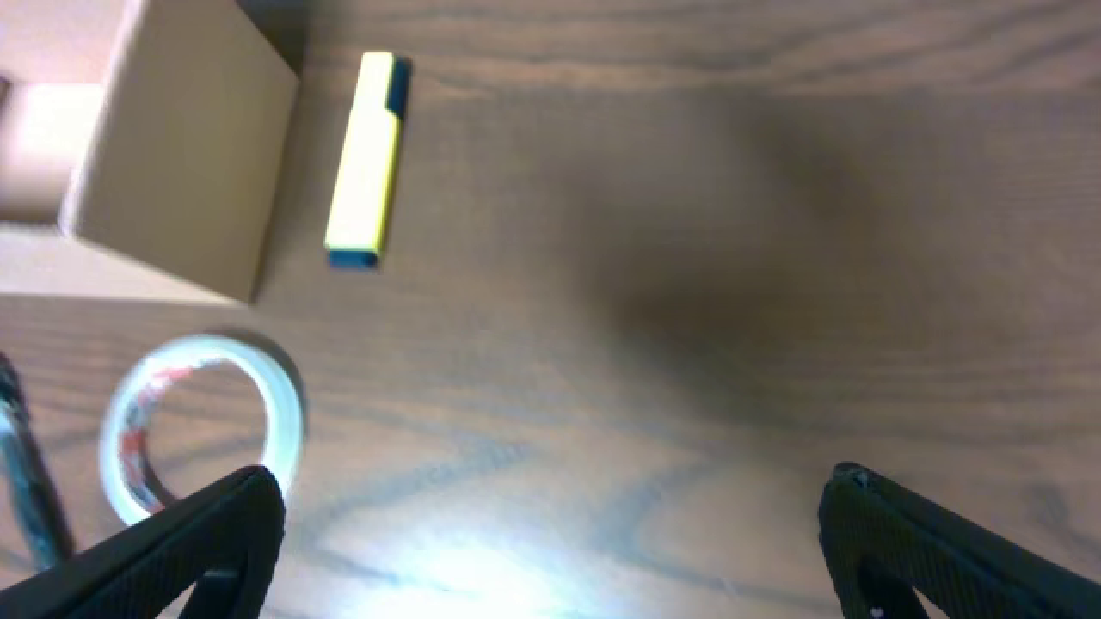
**Question:** After a quarter turn to the left, which edge would the tape roll be closer to, the bottom or top?
**Answer:** bottom

**Question:** Sliding the tape roll straight sideways out of the frame, which way is the shorter trip, left or right?
**Answer:** left

